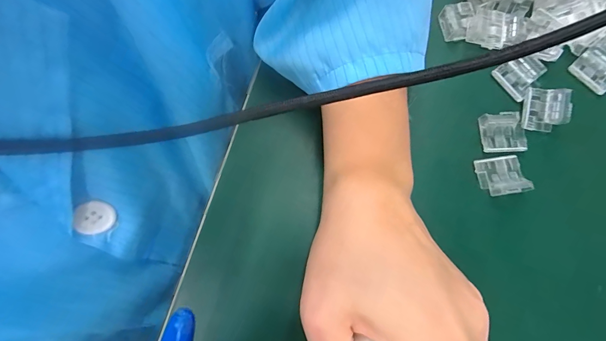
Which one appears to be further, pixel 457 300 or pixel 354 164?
pixel 354 164

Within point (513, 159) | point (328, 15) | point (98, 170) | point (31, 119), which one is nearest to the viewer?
point (31, 119)

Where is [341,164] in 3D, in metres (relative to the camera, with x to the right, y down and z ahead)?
(0.020, -0.003, 0.163)

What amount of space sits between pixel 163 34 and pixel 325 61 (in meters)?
0.08

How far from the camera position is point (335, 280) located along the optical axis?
134mm

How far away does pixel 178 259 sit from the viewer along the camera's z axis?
0.23 m

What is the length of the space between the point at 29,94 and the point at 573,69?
1.045ft

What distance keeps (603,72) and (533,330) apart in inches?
7.33

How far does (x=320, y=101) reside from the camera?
134 millimetres

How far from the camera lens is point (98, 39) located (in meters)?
0.14

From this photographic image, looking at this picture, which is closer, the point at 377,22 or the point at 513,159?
the point at 377,22

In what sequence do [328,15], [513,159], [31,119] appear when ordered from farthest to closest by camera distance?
[513,159], [328,15], [31,119]

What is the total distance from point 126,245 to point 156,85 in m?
0.09

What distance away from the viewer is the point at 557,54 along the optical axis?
0.21 m

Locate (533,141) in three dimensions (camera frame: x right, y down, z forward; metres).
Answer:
(0.158, -0.020, 0.213)

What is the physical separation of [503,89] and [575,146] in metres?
0.06

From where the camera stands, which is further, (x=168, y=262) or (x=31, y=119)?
(x=168, y=262)

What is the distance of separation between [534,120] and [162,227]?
266mm

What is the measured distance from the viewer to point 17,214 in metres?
0.14

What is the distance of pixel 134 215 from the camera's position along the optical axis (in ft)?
0.57

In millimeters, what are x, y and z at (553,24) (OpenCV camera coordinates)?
(177, -103, 219)

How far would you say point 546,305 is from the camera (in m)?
0.19

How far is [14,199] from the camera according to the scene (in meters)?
0.14
